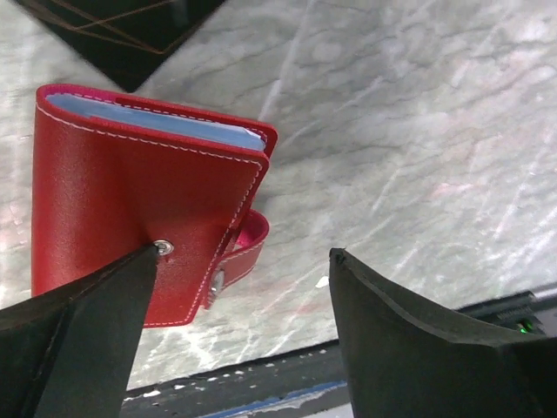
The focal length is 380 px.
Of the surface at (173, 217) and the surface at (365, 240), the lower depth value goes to the surface at (173, 217).
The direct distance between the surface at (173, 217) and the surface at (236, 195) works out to 1 inch.
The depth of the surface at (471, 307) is 12 inches.
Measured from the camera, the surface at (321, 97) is 6 inches away.
